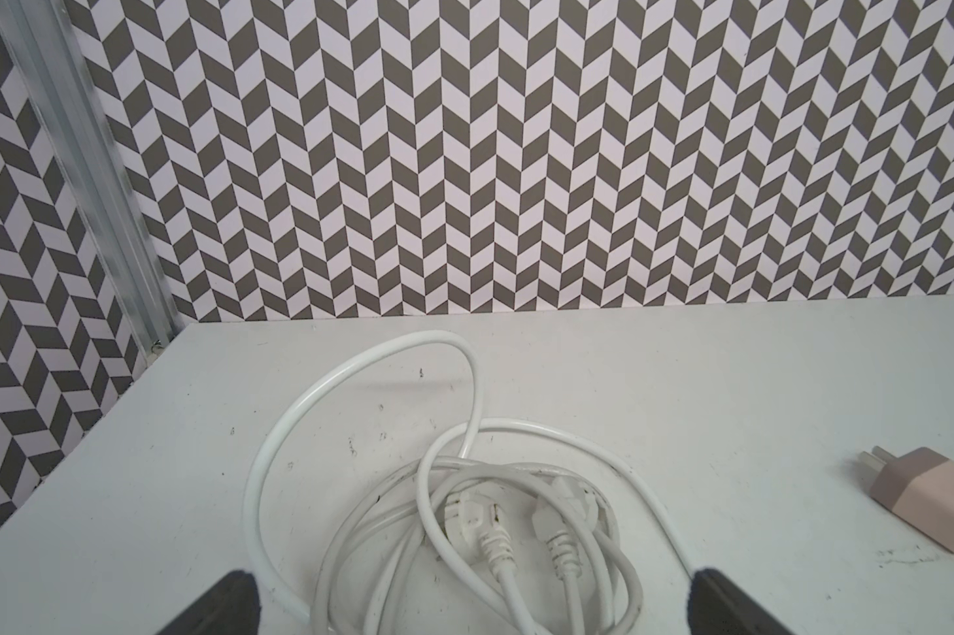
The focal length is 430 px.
Tell me whether the jaws would still fall short of the white coil located at (467, 524) once pushed 70 mm along their axis.
Options: Yes | No
Yes
What lateral correction lines the TCP up with the white coil located at (467, 524)? A rough figure will do.
right 3 mm
